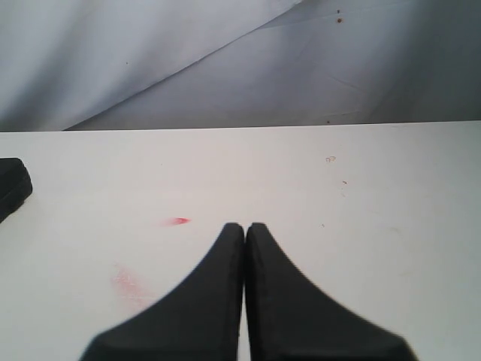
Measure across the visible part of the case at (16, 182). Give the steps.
True size ~ 7.0 cm
Opposite edges: (16, 158), (16, 210)
Size in the image = 210 - 158 = 52 px
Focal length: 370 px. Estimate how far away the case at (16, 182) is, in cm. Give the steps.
Distance from the camera = focal length * true size / size in the image = 370 * 7.0 / 52 = 49.8 cm
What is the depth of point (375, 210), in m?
0.447
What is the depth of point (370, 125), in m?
0.657
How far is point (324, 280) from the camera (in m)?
0.358
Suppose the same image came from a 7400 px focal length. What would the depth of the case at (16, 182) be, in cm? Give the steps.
Distance from the camera = focal length * true size / size in the image = 7400 * 7.0 / 52 = 996.2 cm
